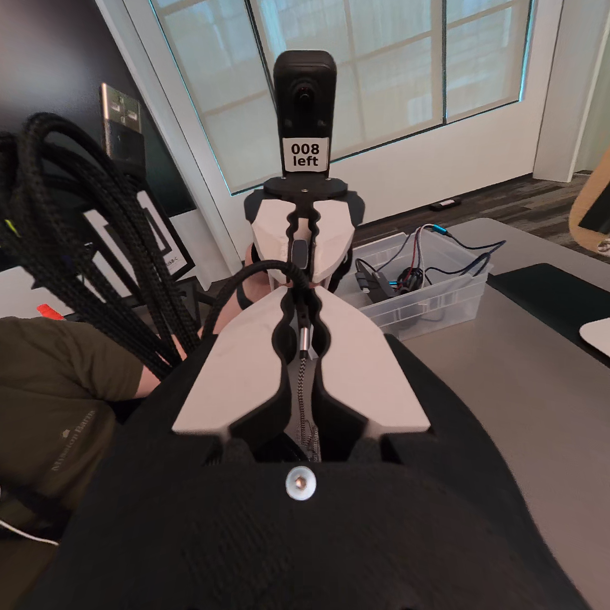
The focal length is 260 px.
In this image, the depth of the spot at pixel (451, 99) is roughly 96.3 in.
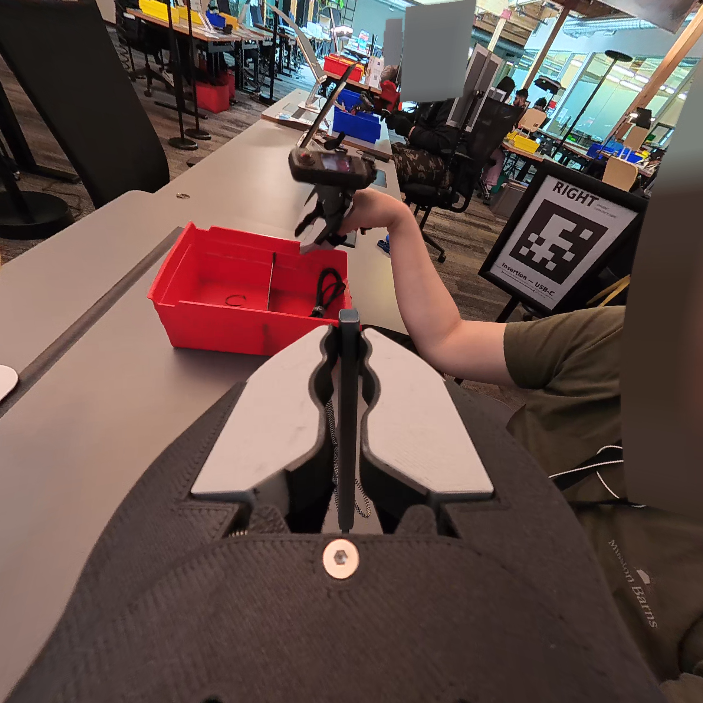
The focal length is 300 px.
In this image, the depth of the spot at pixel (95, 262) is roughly 20.8 in.
